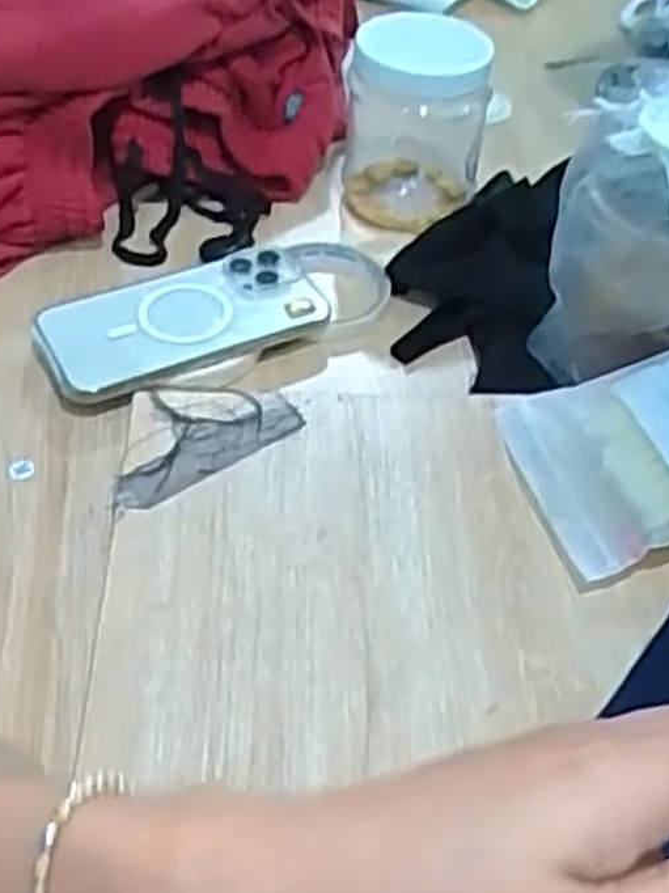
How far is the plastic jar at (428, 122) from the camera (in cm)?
72.5
